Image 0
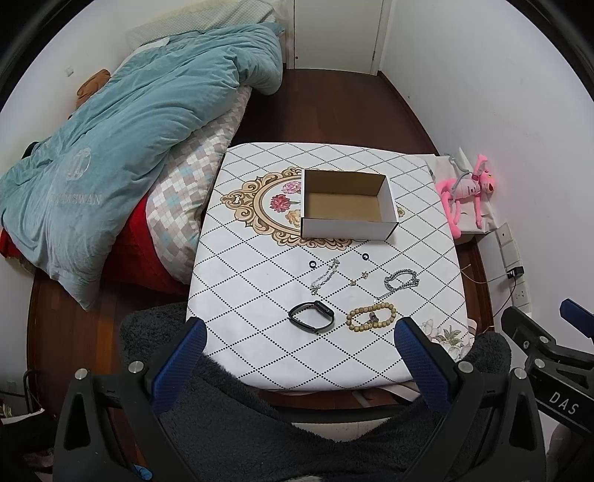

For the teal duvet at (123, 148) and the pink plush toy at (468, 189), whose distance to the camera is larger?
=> The pink plush toy.
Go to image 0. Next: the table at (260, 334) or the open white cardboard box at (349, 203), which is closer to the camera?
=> The table.
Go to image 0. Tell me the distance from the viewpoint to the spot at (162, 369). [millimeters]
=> 65 mm.
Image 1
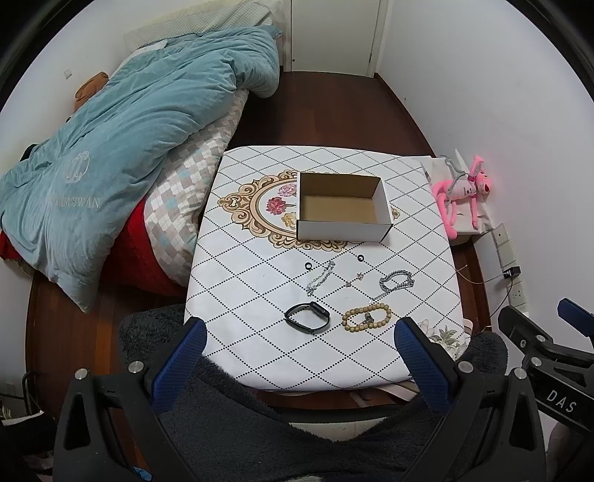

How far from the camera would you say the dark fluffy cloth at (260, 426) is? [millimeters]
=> 254 mm.
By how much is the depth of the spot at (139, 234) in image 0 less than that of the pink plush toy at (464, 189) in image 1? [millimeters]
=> 348 mm.
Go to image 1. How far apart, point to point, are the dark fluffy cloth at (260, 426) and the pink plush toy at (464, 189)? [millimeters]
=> 1075 mm.
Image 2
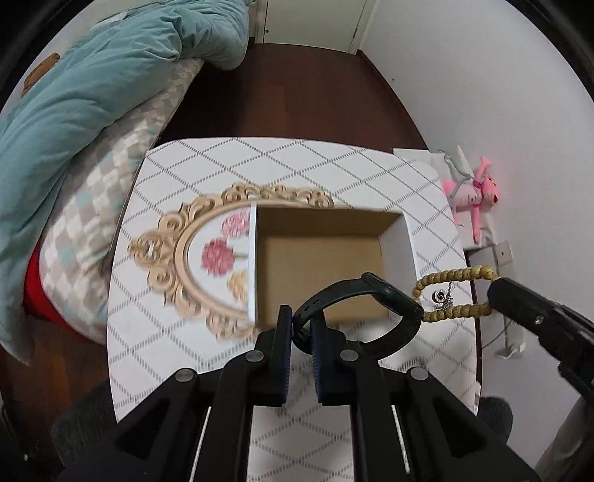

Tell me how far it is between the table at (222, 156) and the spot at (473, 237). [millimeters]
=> 858 mm.
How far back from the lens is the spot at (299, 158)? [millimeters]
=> 346 mm.
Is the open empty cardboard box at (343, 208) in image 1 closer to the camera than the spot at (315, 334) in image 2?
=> No.
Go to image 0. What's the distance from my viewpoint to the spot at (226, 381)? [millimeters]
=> 302 mm.
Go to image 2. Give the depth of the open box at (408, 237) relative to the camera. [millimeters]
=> 246 mm.
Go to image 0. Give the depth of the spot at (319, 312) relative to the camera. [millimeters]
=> 392 mm.
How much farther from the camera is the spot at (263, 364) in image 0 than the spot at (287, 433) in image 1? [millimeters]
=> 96 mm.
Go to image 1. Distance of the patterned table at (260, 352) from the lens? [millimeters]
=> 365 mm.
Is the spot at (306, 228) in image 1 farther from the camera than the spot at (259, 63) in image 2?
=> No.
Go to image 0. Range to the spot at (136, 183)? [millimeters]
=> 388 mm.
